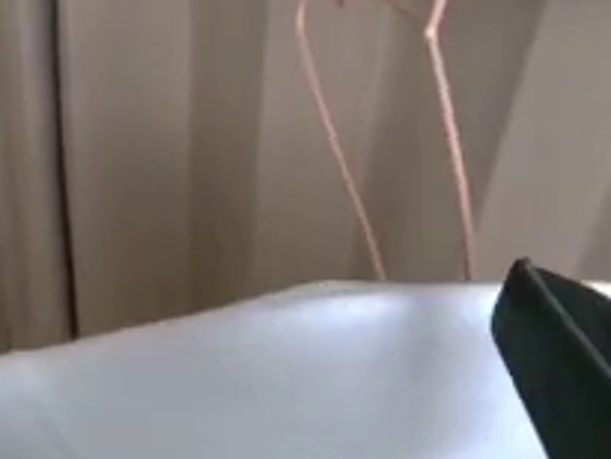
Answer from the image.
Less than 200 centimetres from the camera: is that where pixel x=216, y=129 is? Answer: Yes
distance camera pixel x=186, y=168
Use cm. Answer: Approx. 94.6 centimetres
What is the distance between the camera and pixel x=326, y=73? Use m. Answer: Approx. 0.879 metres
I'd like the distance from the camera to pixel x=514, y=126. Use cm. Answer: Approx. 88.6 centimetres
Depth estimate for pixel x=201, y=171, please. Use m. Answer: Approx. 0.948 metres
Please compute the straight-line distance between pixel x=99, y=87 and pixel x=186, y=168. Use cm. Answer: Approx. 11.7 centimetres
